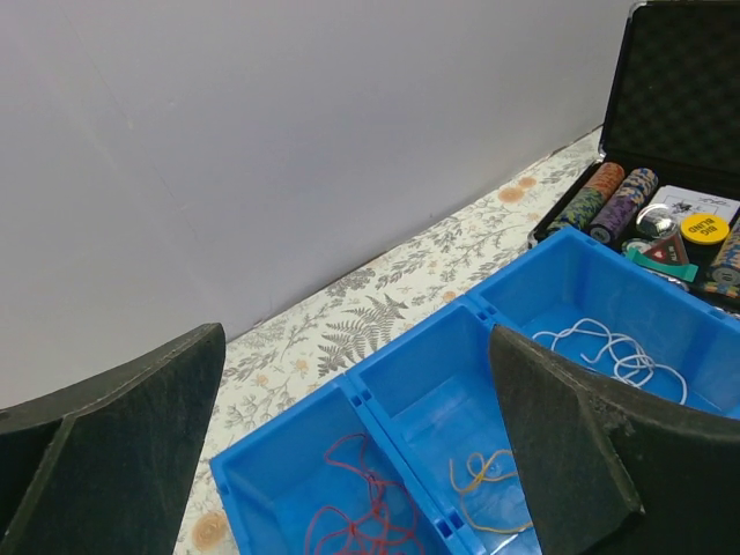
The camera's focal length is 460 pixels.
Input: whats closer to the camera the spot at [108, 150] or the spot at [45, 416]
Answer in JSON.
Output: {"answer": "spot at [45, 416]"}
Input: How much distance separates the camera from the spot at [437, 217], in cm? Round it. Answer in JSON.
Output: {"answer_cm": 75}
Input: Give me the range from the camera to the spot at [236, 495]. Use cm. Round it. Answer in JSON.
Output: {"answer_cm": 40}
Input: camera to the spot at [494, 50] distance pls
Use cm. Round it. Answer in JSON.
Output: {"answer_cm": 62}
